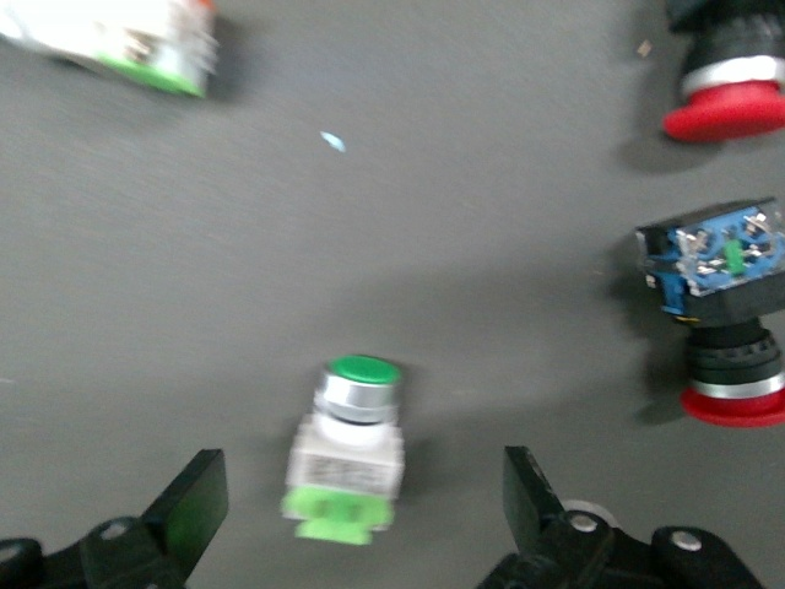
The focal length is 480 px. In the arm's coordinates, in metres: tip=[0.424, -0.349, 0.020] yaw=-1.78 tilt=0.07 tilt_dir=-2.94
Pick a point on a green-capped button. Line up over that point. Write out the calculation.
Green-capped button: pixel (346, 454)
Where the gripper would land: (366, 475)
Offset right in the picture: about -0.007 m
Offset up in the picture: about 0.008 m
Picture right, in the arm's axes = (cos(yaw), sin(yaw)) = (cos(-1.78), sin(-1.78)) = (-0.208, -0.978)
Picture up, in the arm's axes = (-sin(yaw), cos(yaw)) = (0.978, -0.208)
Move = offset right * picture right + offset up * picture up = -0.007 * (-0.208, -0.978) + 0.008 * (0.978, -0.208) = (0.009, 0.005) m
New position = tip + move = (0.424, -0.349) + (0.009, 0.005) = (0.433, -0.344) m
Length of the move = sqrt(0.009^2 + 0.005^2) = 0.010 m
Already lined up (within 0.02 m)? 0.010 < 0.02, so yes
